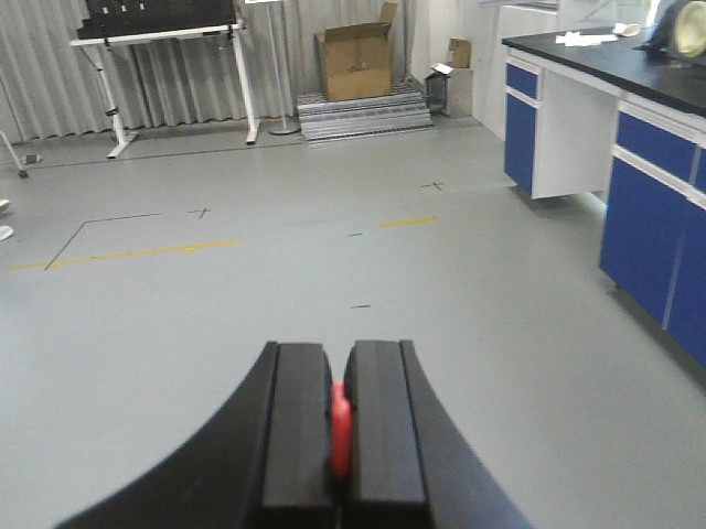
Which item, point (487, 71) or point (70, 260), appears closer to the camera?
point (70, 260)

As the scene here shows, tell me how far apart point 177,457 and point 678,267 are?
168.6 cm

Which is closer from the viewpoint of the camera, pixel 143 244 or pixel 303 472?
pixel 303 472

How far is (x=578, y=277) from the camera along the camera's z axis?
6.619ft

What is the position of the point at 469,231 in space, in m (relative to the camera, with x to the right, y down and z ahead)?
(0.571, -0.034, 2.421)

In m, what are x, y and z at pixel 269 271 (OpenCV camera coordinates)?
(-0.297, 0.133, 2.265)

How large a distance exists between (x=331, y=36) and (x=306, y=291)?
2.410m

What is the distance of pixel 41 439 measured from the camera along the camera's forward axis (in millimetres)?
1533

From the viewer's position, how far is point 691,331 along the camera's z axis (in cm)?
146.7

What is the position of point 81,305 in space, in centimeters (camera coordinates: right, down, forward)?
(-102.7, 26.2, 216.4)

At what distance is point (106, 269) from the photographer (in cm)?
242.5

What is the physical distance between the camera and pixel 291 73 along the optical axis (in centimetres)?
455.8

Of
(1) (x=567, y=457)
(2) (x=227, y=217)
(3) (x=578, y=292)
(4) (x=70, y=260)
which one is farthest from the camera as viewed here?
(2) (x=227, y=217)

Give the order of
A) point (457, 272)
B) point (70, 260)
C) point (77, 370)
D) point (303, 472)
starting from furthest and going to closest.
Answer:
point (70, 260), point (457, 272), point (77, 370), point (303, 472)

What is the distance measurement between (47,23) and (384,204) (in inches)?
126.89

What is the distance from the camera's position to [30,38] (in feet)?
13.959

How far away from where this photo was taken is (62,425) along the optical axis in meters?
1.570

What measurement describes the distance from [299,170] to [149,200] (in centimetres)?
90.2

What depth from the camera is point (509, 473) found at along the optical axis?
129.0 centimetres

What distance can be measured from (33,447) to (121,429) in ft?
0.774

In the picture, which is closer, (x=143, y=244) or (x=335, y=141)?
(x=143, y=244)

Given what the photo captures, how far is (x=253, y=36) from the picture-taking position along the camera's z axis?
434.4 centimetres

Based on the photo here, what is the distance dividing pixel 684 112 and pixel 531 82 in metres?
1.018
